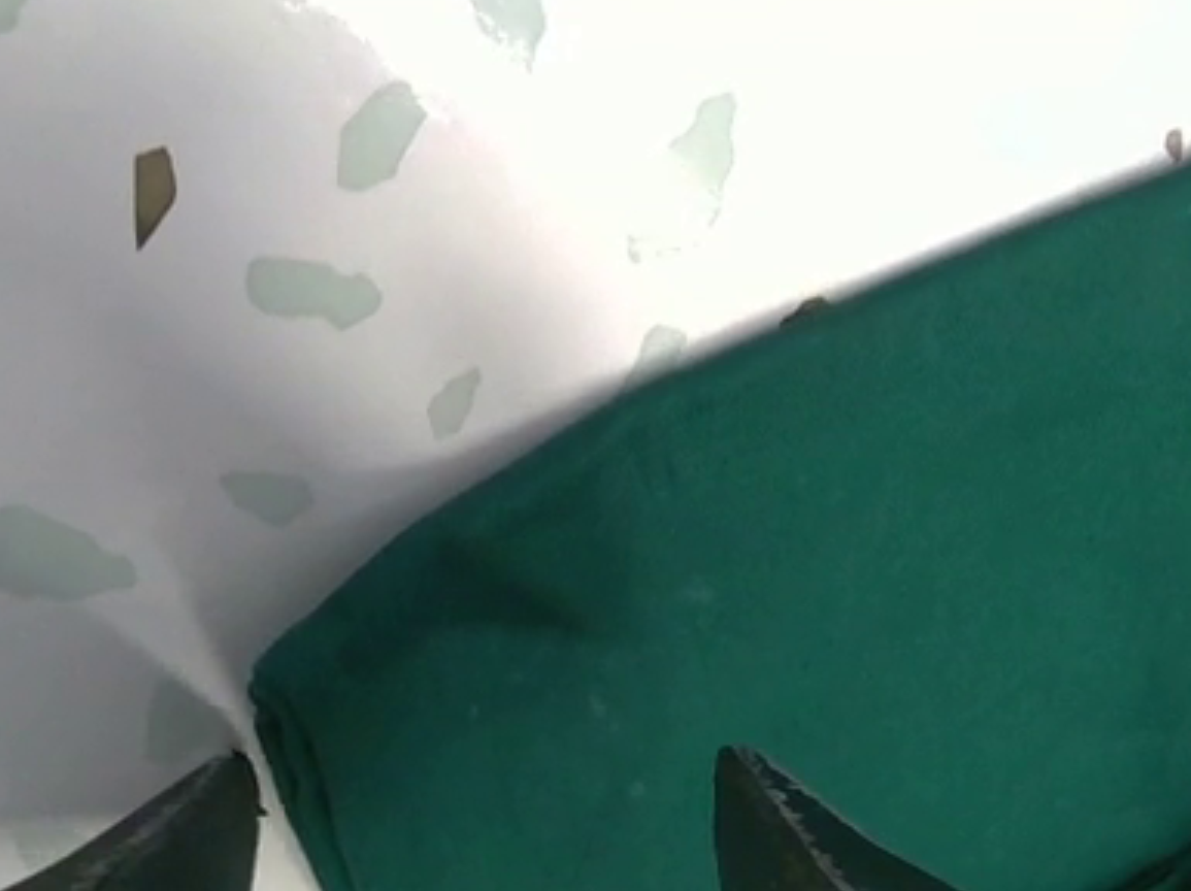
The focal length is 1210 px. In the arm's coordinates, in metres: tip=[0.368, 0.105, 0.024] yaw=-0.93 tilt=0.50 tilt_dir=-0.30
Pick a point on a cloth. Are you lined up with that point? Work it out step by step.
Cloth: pixel (1093, 533)
Going straight down, the gripper lands at: (454, 715)
Gap right in the image ≈ 0.110 m
Gap up in the image ≈ 0.002 m
Image right, in the arm's axes = (cos(yaw), sin(yaw)) = (cos(-0.93), sin(-0.93)) = (0.598, -0.802)
Image up, in the arm's axes = (-sin(yaw), cos(yaw)) = (0.802, 0.598)
Move = gap right × image right + gap up × image up = 0.110 × (0.598, -0.802) + 0.002 × (0.802, 0.598) = (0.067, -0.087) m
New position = tip + move = (0.368, 0.105) + (0.067, -0.087) = (0.435, 0.018) m
Distance to move = √(0.067² + (-0.087)²) = 0.110 m
Lined up (within 0.02 m)? 0.110 ≥ 0.02, so no
